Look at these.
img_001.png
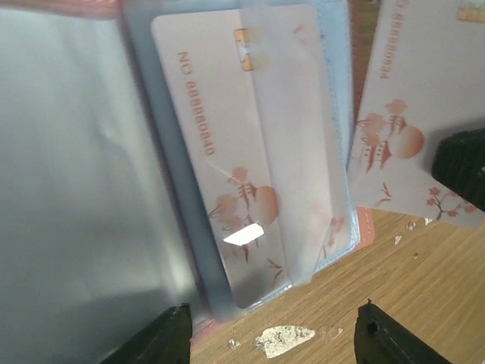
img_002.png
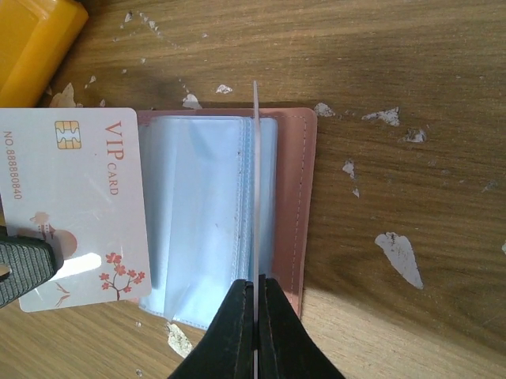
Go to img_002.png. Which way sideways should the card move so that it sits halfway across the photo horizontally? right
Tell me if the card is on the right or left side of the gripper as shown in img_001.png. right
